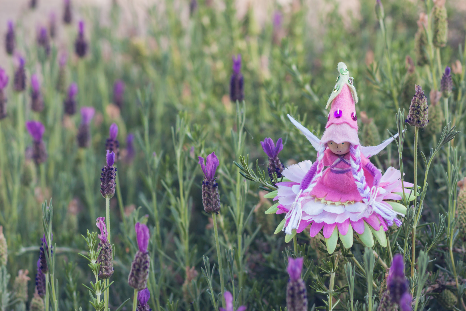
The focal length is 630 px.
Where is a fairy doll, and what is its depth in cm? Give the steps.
Location: (340, 181)
Edge pixels: (339, 64), (346, 247)
Size in pixels = √((346 - 339)² + (247 - 64)²) = 183 px
Physical size ≈ 12.2 cm
Depth = focal length × physical size / size in pixels = 630 × 12.2 / 183 = 42.0 cm
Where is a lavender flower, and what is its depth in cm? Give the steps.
Location: (140, 259)
Edge pixels: (138, 290), (143, 223)
Size in pixels = √((143 - 138)² + (290 - 223)²) = 67 px
Physical size ≈ 4.0 cm
Depth = focal length × physical size / size in pixels = 630 × 4.0 / 67 = 37.6 cm
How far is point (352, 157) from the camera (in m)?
0.423
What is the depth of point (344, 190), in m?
0.424
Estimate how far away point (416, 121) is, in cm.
40.7
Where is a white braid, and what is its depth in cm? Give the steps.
Location: (298, 199)
Edge pixels: (286, 233), (325, 143)
Size in pixels = √((325 - 286)² + (233 - 143)²) = 98 px
Physical size ≈ 6.2 cm
Depth = focal length × physical size / size in pixels = 630 × 6.2 / 98 = 39.9 cm
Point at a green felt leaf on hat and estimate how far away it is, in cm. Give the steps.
Location: (340, 85)
Edge pixels: (327, 108), (346, 65)
Size in pixels = √((346 - 327)² + (108 - 65)²) = 47 px
Physical size ≈ 3.2 cm
Depth = focal length × physical size / size in pixels = 630 × 3.2 / 47 = 42.9 cm
